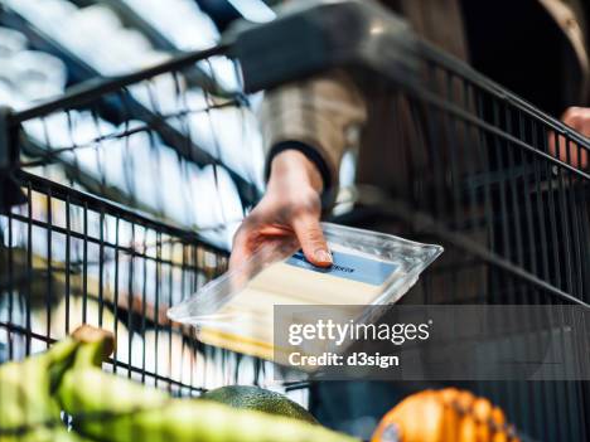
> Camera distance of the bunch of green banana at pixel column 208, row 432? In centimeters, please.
The depth is 84.3 cm.
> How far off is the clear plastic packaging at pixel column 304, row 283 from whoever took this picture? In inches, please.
Somewhere near 41.0 in.
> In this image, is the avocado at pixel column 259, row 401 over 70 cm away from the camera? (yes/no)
yes
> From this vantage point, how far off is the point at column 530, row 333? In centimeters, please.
I'd estimate 98.1 cm.
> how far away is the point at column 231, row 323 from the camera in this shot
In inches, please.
42.6 in.
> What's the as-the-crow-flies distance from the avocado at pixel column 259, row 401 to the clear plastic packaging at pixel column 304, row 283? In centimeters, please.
It's about 9.7 cm.
